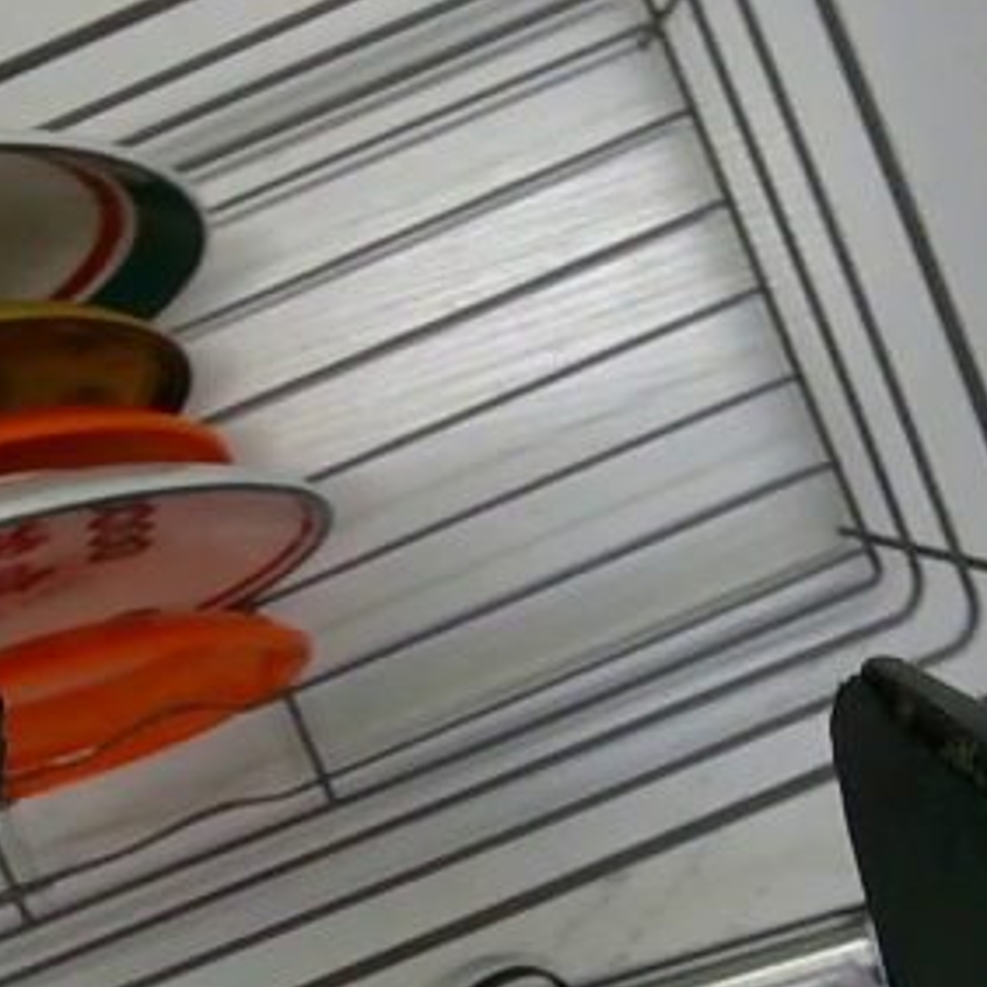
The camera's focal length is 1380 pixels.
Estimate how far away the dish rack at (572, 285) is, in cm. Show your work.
Actual size ≈ 32.8 cm
Opposite edges: (130, 6), (514, 912)
Apparent size = sqrt((514 - 130)^2 + (912 - 6)^2) = 984 px
Distance = focal length * actual size / apparent size = 1380 * 32.8 / 984 = 46.0 cm
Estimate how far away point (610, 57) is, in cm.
44.9
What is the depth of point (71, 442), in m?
0.339
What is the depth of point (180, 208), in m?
0.360
